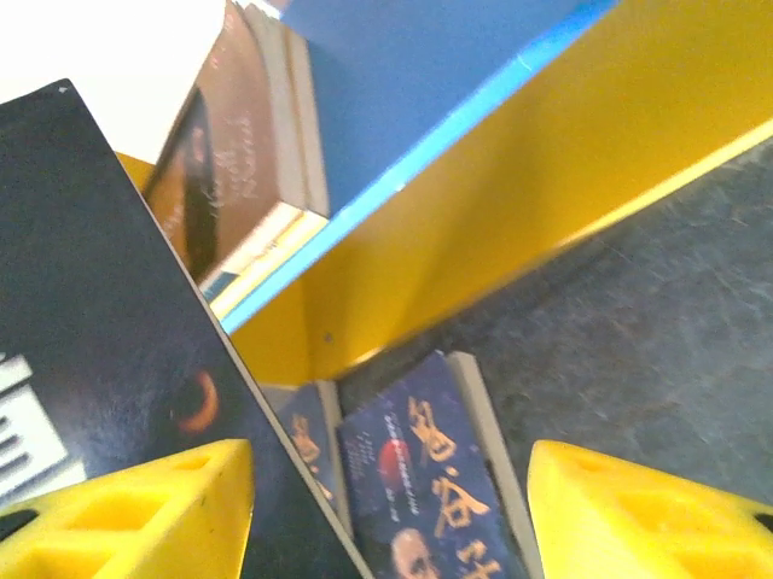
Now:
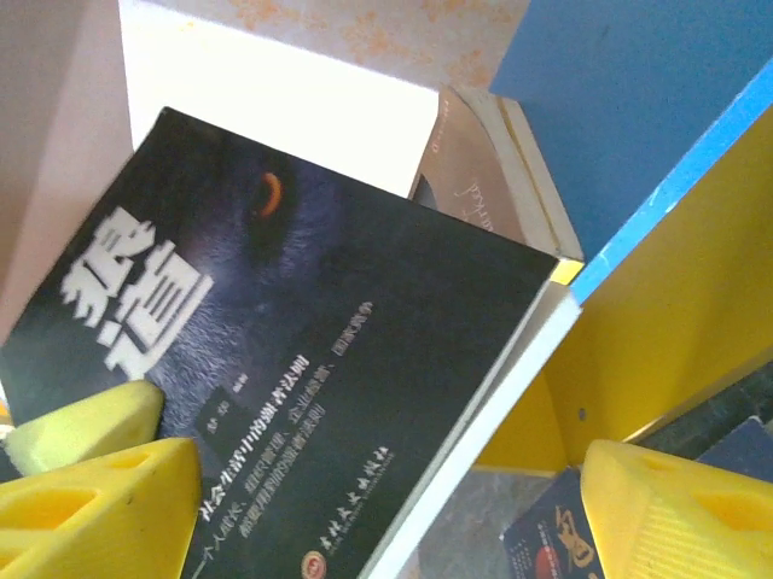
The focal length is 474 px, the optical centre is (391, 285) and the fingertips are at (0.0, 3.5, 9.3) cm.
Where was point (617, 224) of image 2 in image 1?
[359, 189]
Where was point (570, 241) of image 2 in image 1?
[320, 197]
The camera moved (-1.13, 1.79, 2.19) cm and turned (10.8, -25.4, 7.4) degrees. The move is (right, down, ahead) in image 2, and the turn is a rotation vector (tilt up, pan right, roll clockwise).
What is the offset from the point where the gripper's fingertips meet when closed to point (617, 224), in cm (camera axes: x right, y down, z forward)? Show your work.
In image 1: (359, 189)
Lens distortion: small
Corrected for the turn = (359, 189) rotated by (-10.8, 25.4, -7.4) degrees = (569, 268)
Parallax in x = 569 - 617 = -48 px
Pixels from centre = 569 - 391 = 178 px
Depth = (focal length * move right - pixels from centre * move ahead) / parallax = (474 * (-1.13) - 178 * 2.19) / (-48) = (-535.62 - 389.82) / (-48) = -925.44 / (-48) = 19.3 cm
Right of the camera = (x - centre x) * depth / focal length = (617 - 391) * 19.3 / 474 = 9.2 cm
Down from the camera = (y - centre y) * depth / focal length = (224 - 285) * 19.3 / 474 = -2.5 cm
Offset = (right, down, depth) - fingertips = (9.2, -2.5, 19.3) - (0.0, 3.5, 9.3) = (9.2, -6.0, 10.0) cm
If I closed now, would that point be between the fingertips? no
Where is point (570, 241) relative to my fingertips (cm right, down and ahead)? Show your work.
In image 1: (320, 197)
Lens distortion: small
Corrected for the turn = (320, 197) rotated by (-10.8, 25.4, -7.4) degrees = (529, 283)
Parallax in y = 283 - 241 = 42 px
Pixels from centre = 283 - 285 = -2 px
Depth = (focal length * move down - pixels from centre * move ahead) / parallax = (474 * 1.79 - (-2) * 2.19) / 42 = (848.46 - (-4.38)) / 42 = 852.84 / 42 = 20.3 cm
Right of the camera = (x - centre x) * depth / focal length = (570 - 391) * 20.3 / 474 = 7.7 cm
Down from the camera = (y - centre y) * depth / focal length = (241 - 285) * 20.3 / 474 = -1.9 cm
Offset = (right, down, depth) - fingertips = (7.7, -1.9, 20.3) - (0.0, 3.5, 9.3) = (7.7, -5.4, 11.0) cm
If I closed now, would that point be between the fingertips? no
